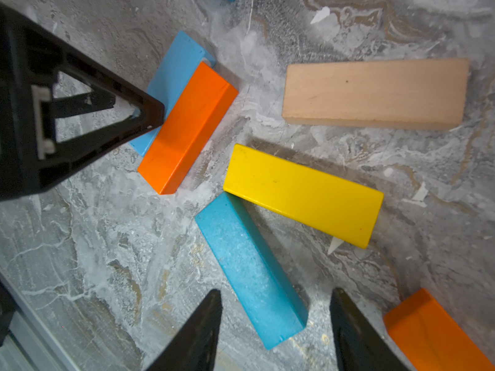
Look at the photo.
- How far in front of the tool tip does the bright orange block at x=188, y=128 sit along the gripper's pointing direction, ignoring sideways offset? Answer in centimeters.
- ~8.2 centimeters
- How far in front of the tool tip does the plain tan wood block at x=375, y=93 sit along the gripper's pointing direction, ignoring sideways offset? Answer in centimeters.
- ~5.6 centimeters
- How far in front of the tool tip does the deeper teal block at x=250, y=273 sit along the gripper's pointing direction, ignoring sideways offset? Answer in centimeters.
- ~2.9 centimeters
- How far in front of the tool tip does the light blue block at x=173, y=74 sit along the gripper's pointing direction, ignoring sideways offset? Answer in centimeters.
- ~10.2 centimeters
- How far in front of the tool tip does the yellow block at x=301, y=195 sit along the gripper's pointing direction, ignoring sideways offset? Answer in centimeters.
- ~4.2 centimeters
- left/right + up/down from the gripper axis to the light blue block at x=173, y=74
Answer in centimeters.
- 7.6 centimeters to the left and 8.7 centimeters up
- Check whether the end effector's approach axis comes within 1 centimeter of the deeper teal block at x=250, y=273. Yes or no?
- no
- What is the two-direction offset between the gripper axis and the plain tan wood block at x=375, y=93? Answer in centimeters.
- 5.1 centimeters to the right and 7.8 centimeters up
